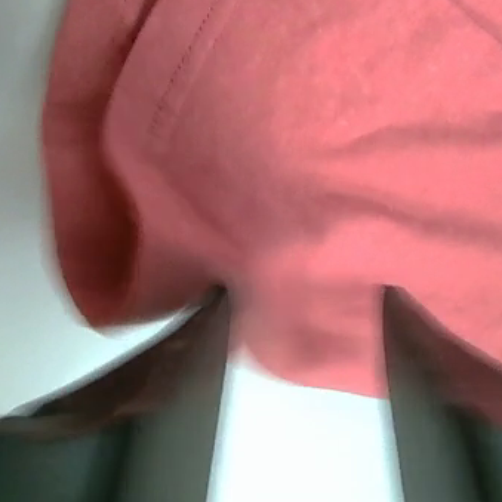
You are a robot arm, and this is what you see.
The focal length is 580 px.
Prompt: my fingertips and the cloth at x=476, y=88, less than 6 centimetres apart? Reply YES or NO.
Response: NO.

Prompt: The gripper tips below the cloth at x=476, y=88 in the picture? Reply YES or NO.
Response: YES.

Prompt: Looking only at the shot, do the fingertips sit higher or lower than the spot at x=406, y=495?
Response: Higher.

